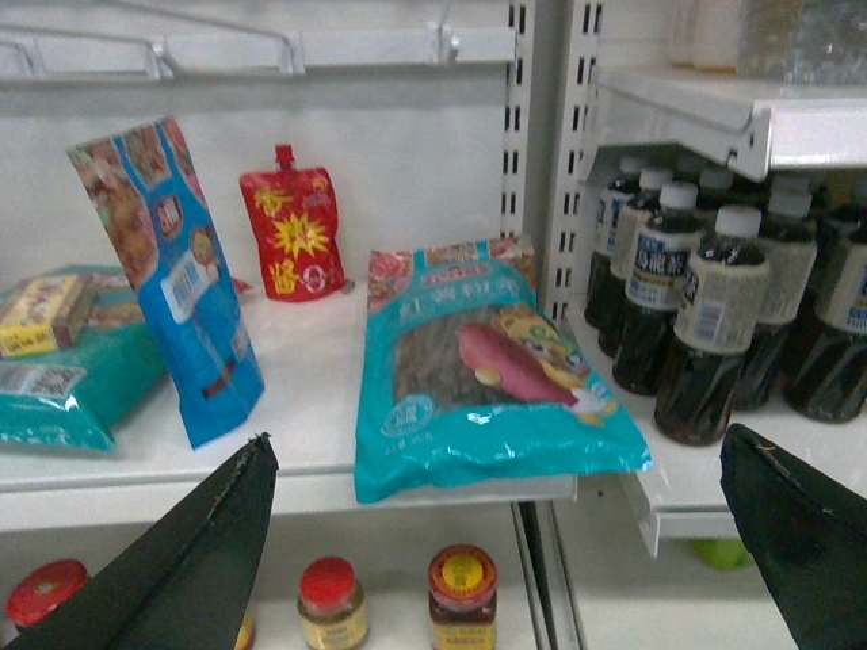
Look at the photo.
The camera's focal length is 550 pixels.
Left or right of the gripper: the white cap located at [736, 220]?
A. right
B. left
A
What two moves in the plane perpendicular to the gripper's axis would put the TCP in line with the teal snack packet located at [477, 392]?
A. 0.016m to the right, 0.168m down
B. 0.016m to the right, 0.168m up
A
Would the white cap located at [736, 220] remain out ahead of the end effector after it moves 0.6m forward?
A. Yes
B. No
B
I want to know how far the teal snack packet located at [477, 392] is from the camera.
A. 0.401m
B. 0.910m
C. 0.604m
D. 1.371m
A
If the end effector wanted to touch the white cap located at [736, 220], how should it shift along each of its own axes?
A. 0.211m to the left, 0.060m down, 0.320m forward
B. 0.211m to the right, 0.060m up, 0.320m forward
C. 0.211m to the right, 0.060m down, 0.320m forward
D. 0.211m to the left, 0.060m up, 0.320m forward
C
